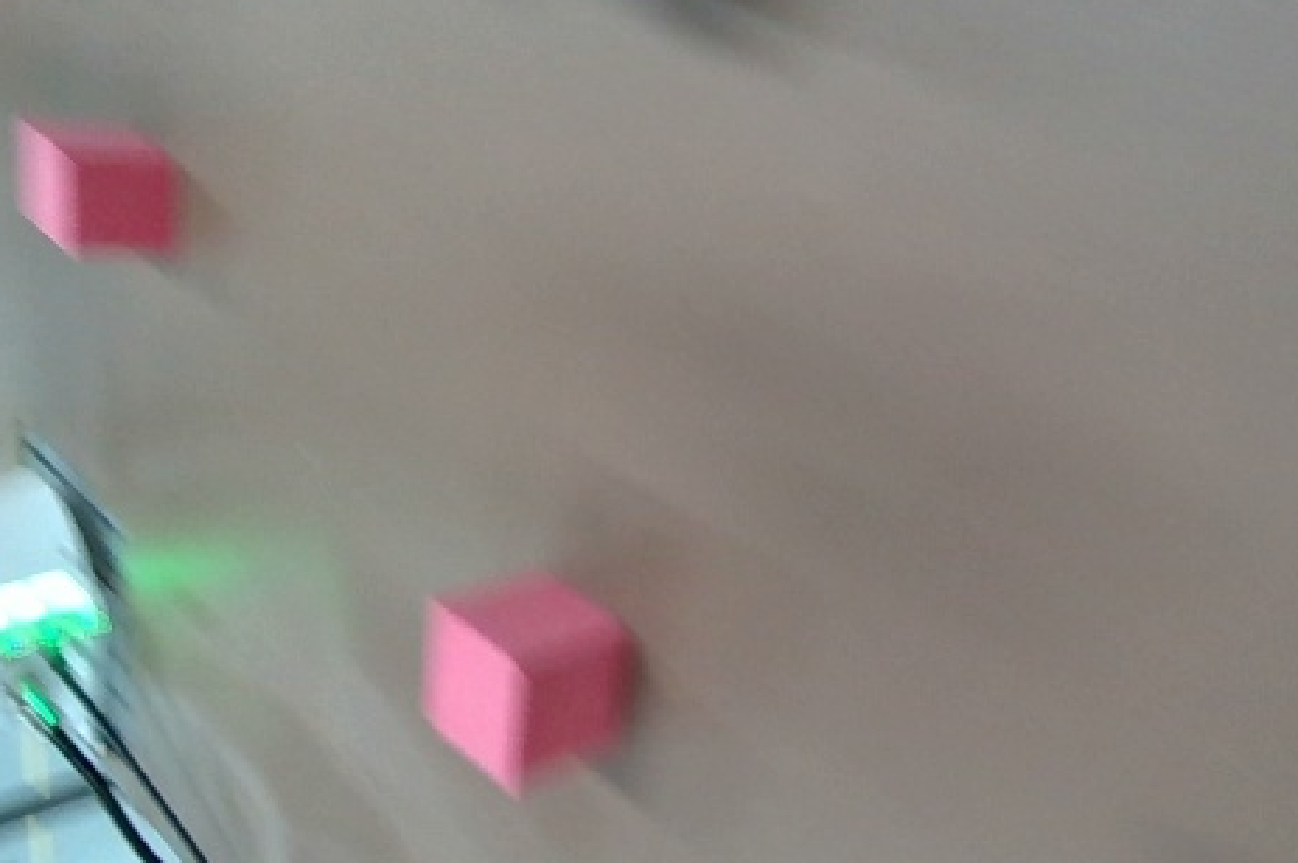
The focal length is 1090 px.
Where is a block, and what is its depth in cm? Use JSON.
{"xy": [525, 659], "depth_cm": 43.7}
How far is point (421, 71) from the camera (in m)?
0.493
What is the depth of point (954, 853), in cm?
39.0
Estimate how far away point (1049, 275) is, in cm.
32.6
